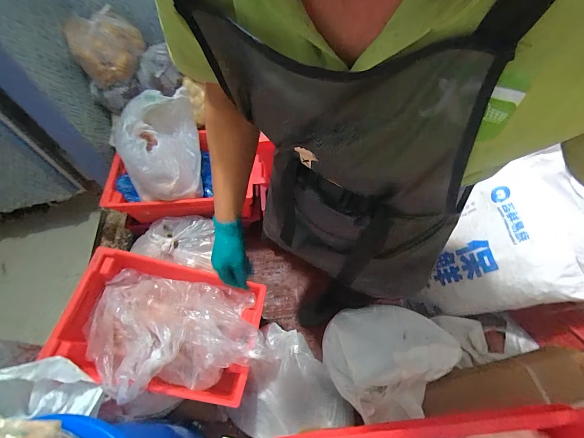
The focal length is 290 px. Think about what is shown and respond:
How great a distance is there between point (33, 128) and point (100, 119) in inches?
10.21

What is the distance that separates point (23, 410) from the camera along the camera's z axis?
2.444ft

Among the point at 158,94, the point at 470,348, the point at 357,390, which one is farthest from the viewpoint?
the point at 158,94

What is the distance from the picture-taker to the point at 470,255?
34.12 inches

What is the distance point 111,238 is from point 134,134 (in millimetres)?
593

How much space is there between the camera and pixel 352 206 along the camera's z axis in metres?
0.41

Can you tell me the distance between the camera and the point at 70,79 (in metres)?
1.18

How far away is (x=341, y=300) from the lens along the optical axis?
1.25 m

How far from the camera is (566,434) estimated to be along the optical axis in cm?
43.9

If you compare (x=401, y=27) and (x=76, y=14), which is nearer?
(x=401, y=27)

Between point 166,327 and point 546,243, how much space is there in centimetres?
105.0

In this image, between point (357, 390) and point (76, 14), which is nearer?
point (357, 390)

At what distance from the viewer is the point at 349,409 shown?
986 millimetres

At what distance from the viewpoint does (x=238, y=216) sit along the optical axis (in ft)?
1.80

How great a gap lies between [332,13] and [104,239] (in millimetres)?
1478

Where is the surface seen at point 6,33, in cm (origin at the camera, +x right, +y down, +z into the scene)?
(-87.2, -56.8, 93.7)

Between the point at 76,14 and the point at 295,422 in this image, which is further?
the point at 76,14

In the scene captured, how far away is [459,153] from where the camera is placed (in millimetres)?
234

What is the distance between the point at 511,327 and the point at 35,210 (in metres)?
2.11

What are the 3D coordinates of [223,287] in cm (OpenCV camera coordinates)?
(-24.2, 24.7, 105.0)

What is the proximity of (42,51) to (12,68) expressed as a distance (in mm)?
163

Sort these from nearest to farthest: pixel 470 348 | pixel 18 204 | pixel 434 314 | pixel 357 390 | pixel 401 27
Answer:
1. pixel 401 27
2. pixel 357 390
3. pixel 470 348
4. pixel 434 314
5. pixel 18 204

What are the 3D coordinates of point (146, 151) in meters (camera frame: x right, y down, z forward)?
(-0.512, -0.236, 1.055)
